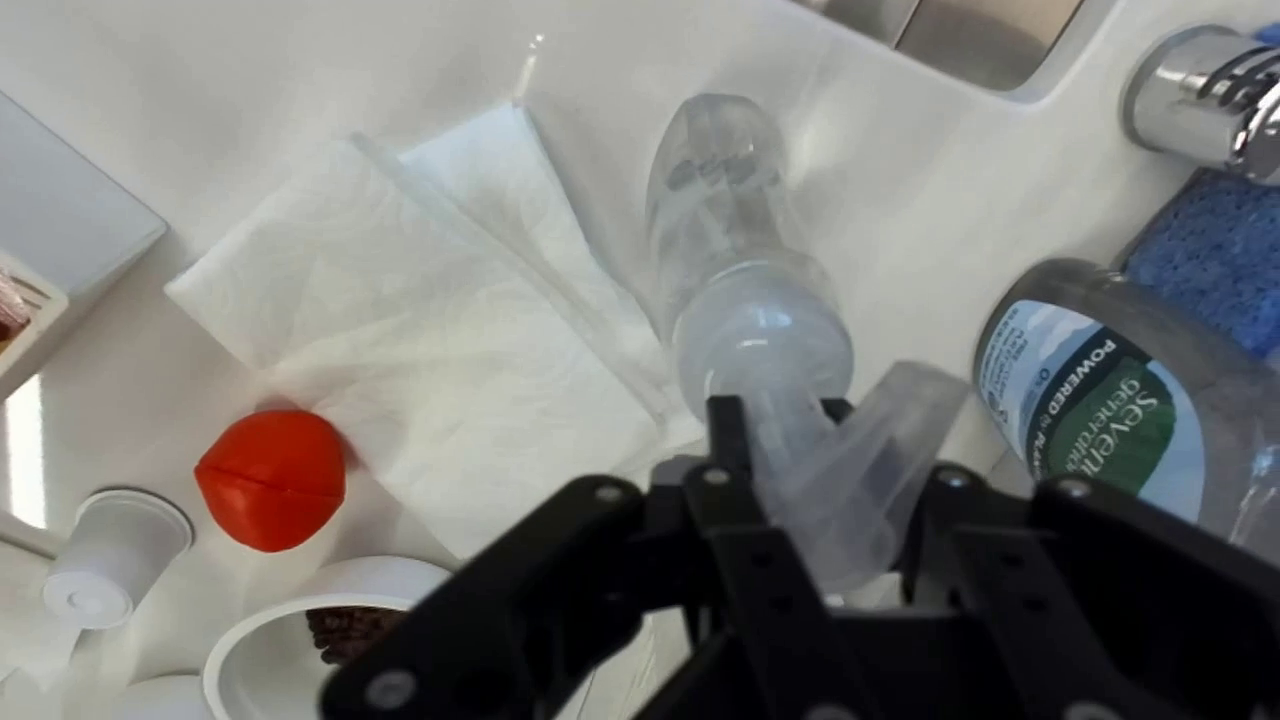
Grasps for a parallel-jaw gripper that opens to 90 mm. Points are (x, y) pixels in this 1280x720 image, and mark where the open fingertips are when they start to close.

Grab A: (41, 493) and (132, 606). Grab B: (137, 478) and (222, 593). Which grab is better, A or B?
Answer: A

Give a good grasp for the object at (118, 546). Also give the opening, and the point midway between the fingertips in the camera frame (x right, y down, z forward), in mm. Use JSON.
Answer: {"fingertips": [[50, 517], [186, 575]], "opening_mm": 62, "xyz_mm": [-246, 86, 344]}

